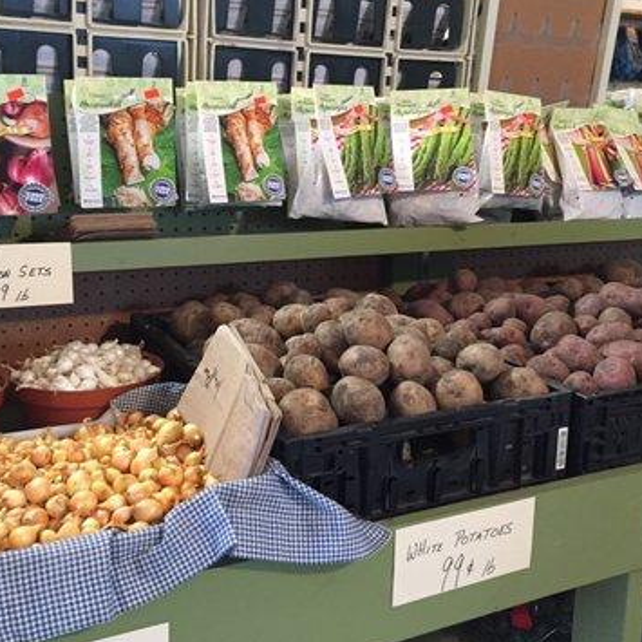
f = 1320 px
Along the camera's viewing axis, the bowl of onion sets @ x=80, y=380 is 191 centimeters out.
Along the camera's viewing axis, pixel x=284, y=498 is 160 centimeters out.
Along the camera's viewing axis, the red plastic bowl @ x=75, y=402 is 189 centimeters out.
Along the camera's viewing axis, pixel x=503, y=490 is 178 centimeters out.
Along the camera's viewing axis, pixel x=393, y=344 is 183 centimeters out.
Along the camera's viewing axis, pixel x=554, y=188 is 232 centimeters out.
